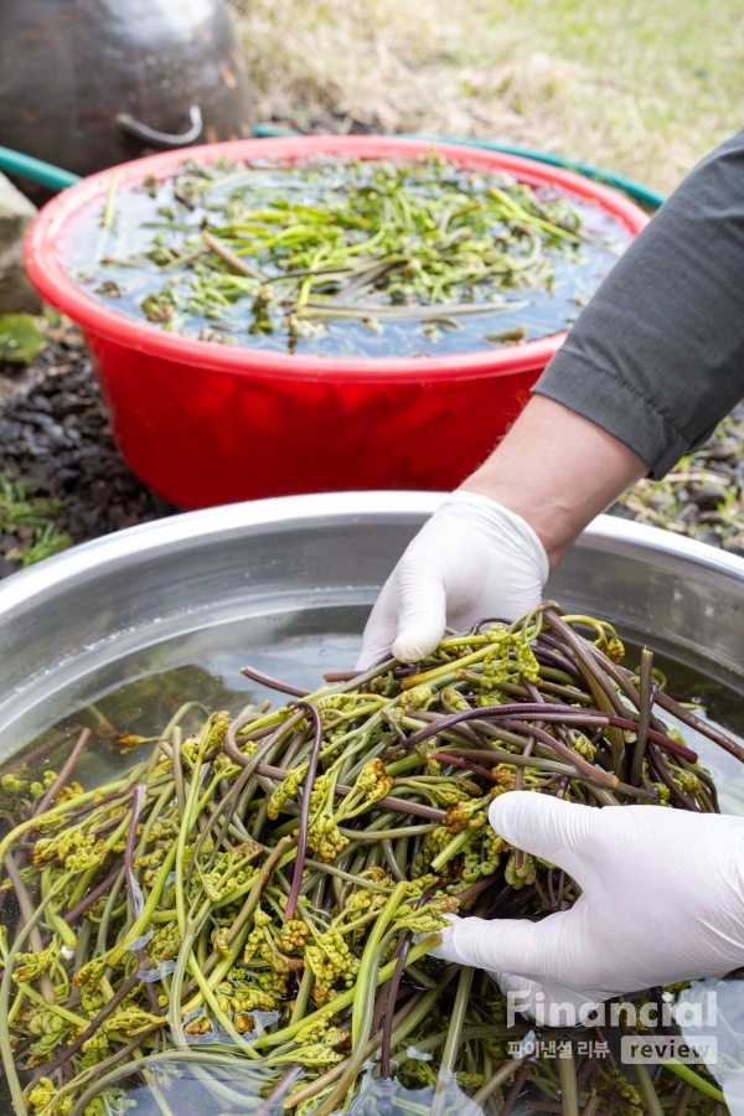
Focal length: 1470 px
Quick check: width of the white latex glove at pixel column 456, row 578?
=> 3.5 inches
How far from the purple stem at pixel column 549, row 717 is the white latex glove at pixel column 456, row 578?
=> 8.6 inches
Distance of the white latex glove at pixel column 456, row 578 from the lens?
=> 43.9 inches
